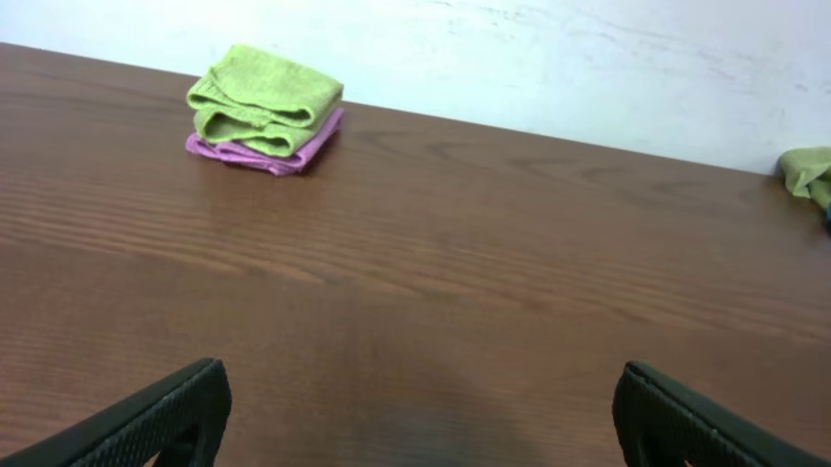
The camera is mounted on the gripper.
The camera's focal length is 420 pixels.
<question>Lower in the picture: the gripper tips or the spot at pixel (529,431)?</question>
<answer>the spot at pixel (529,431)</answer>
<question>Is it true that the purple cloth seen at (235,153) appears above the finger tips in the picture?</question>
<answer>yes</answer>
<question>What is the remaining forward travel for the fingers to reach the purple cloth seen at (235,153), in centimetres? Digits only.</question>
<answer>32.7</answer>
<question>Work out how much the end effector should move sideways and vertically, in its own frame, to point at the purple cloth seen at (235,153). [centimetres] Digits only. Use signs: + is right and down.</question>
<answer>(-17.8, 3.7)</answer>
